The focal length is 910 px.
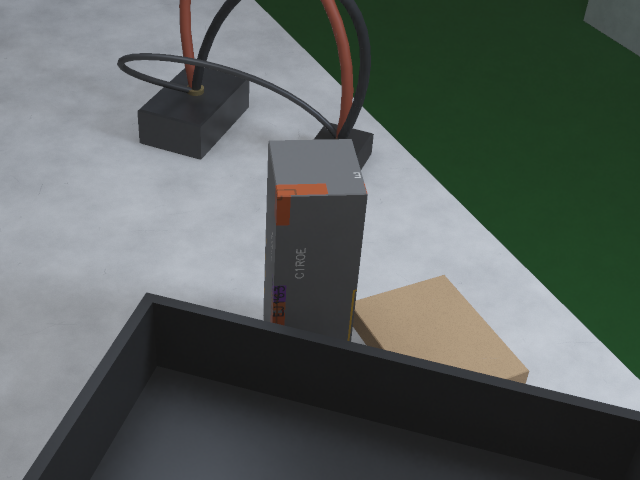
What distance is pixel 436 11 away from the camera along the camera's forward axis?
322.5 cm

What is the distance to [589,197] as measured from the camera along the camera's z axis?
2370mm

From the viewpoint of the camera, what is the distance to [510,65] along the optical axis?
9.618 feet

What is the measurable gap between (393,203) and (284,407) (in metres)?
0.311

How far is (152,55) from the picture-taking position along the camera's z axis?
94.3 cm

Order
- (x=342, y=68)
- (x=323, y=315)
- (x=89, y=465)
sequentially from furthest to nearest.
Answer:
(x=342, y=68) → (x=323, y=315) → (x=89, y=465)

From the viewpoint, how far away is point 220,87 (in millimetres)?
1050

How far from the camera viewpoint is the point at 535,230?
224.4cm

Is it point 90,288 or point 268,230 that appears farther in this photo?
point 90,288

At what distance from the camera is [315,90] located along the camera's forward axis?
1.151 meters

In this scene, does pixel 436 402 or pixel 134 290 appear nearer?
pixel 436 402

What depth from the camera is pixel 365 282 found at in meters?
0.866

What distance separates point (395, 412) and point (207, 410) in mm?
150

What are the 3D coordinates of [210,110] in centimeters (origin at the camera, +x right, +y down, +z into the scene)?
(-12.1, -14.4, 100.9)

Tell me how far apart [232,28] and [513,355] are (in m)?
0.701

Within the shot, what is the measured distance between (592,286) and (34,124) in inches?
56.39

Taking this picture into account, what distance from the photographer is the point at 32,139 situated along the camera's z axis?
3.360 ft

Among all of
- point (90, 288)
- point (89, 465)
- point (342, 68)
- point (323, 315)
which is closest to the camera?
point (89, 465)

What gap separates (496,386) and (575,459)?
9.0 cm

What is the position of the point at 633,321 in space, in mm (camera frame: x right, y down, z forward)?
(691, 180, 2003)

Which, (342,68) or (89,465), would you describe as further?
(342,68)

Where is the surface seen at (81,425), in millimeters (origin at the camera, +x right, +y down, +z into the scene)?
(-166, 129, 631)

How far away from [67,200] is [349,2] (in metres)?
0.354
